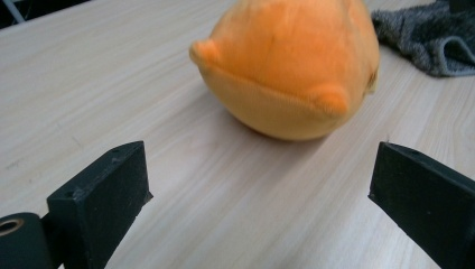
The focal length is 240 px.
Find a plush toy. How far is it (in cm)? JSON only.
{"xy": [290, 67], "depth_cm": 13.7}
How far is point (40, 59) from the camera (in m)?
0.291
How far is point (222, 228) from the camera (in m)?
0.163
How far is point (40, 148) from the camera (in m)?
0.206
